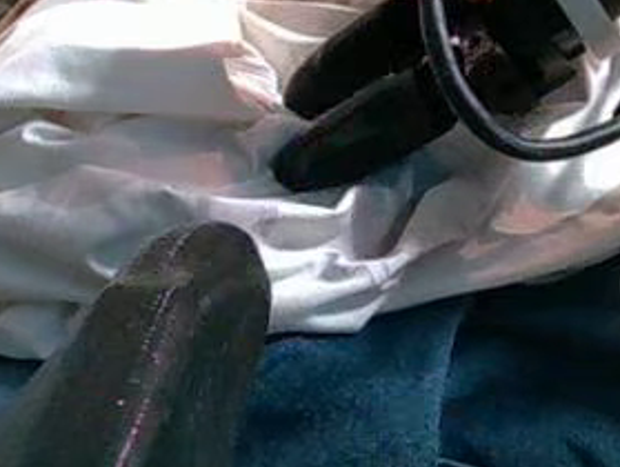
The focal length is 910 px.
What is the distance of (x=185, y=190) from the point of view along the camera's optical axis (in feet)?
0.915

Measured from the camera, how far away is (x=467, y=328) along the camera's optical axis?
0.925 ft

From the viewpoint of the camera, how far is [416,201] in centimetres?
29.4

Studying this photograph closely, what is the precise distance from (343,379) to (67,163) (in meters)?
0.112

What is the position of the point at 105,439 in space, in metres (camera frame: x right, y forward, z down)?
(-0.014, 0.063, 0.014)

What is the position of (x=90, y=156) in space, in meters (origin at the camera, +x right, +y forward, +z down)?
(-0.070, 0.291, -0.024)

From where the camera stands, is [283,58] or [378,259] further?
[283,58]

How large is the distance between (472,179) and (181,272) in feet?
0.726

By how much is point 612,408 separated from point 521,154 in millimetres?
96

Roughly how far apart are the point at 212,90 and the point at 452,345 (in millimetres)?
114

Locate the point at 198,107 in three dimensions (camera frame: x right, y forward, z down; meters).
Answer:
(-0.037, 0.300, -0.041)

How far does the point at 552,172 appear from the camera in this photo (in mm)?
292

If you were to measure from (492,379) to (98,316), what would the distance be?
0.724ft

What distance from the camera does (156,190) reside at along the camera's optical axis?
0.908 ft

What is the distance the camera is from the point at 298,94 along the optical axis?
1.007 ft

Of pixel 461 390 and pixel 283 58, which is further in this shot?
pixel 283 58

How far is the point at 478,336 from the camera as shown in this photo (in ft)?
0.924

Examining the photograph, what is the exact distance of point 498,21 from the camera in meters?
0.270

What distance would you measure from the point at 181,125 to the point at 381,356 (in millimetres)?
100

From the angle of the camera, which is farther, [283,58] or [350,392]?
[283,58]

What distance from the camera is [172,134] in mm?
295
